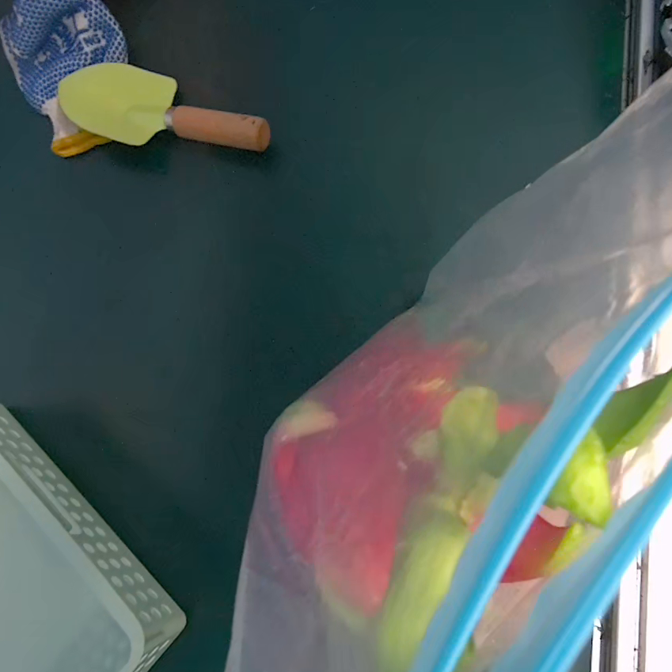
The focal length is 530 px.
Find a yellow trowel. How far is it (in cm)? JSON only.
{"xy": [126, 105], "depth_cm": 42.9}
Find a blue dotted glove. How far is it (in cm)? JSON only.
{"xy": [52, 24], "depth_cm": 43.0}
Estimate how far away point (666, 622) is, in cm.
34.2
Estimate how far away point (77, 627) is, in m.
0.40
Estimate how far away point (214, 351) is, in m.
0.41
